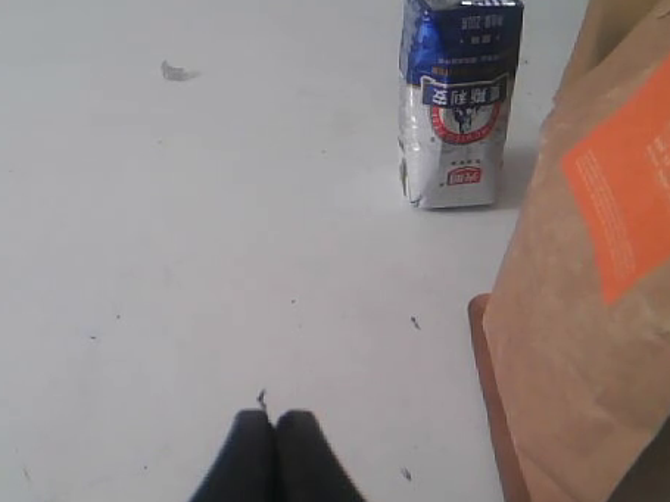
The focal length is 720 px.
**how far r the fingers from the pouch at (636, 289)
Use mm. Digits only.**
106

